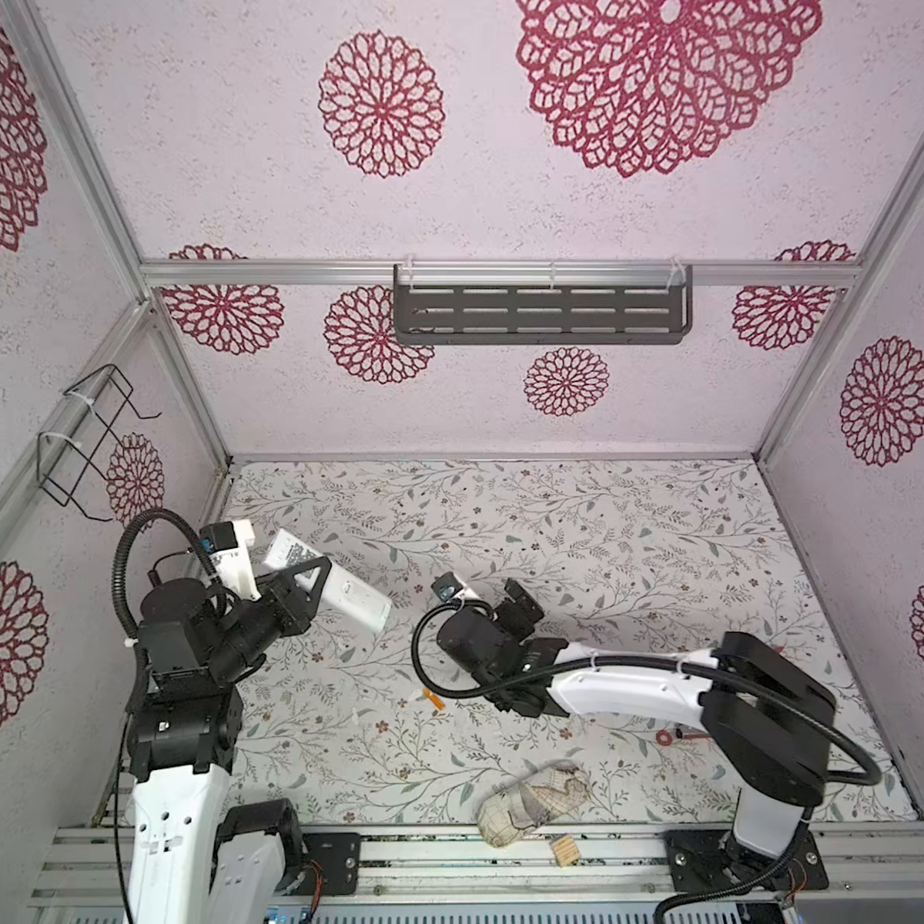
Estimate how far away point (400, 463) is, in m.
1.232
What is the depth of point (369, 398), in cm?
116.5
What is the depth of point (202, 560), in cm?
59.3
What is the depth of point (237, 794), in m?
0.813
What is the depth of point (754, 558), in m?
1.073
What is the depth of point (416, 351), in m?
1.088
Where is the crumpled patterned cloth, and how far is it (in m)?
(537, 797), 0.776 m
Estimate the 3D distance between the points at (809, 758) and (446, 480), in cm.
84.6
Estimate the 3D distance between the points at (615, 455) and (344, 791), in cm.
86.1
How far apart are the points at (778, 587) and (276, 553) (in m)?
0.869
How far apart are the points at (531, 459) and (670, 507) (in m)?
0.306
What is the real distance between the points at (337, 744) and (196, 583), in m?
0.428
